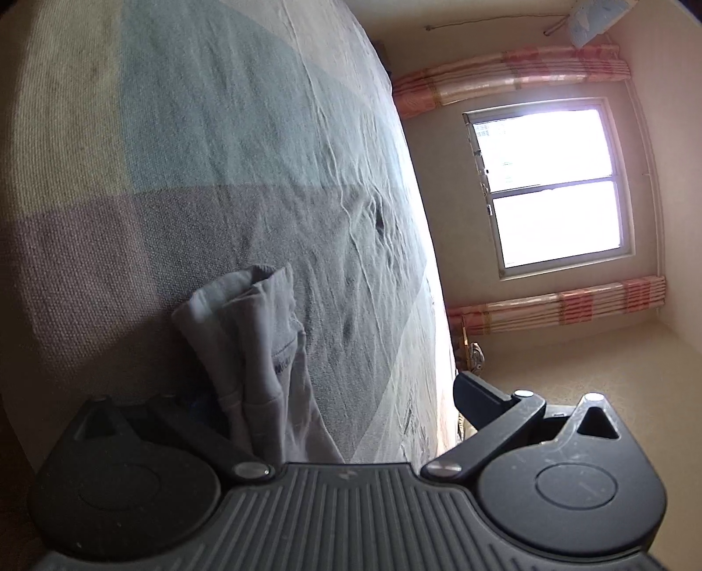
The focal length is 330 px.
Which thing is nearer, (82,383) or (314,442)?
(82,383)

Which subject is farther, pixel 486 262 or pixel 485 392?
pixel 486 262

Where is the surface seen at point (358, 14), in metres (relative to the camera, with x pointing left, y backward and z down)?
(-0.065, -1.473, -1.752)

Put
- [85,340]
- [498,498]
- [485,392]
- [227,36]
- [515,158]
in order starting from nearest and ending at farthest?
[498,498]
[85,340]
[485,392]
[227,36]
[515,158]

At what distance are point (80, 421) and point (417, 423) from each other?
17.29 inches

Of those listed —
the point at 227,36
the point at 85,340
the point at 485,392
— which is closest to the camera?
the point at 85,340

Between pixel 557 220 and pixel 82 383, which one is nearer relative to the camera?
pixel 82 383

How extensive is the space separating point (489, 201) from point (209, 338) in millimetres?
2651

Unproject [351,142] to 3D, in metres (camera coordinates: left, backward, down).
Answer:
(-0.004, -0.343, -0.174)

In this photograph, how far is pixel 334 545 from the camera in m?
0.042

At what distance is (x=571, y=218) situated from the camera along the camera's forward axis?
227.3cm

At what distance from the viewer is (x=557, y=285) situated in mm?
2391

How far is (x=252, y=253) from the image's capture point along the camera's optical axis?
0.148 meters

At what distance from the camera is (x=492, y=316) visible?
2.477 meters

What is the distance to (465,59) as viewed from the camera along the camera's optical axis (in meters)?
1.890

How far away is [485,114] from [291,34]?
257.4cm

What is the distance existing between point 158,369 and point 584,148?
123.16 inches

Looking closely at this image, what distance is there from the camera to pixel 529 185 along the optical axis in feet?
7.549

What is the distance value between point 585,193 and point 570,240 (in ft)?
1.481

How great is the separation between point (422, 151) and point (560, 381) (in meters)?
2.064

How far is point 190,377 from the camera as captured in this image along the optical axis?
0.338 ft

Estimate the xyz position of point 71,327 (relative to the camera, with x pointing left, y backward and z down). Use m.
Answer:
(0.075, -0.065, 0.008)

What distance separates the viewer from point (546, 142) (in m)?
2.137
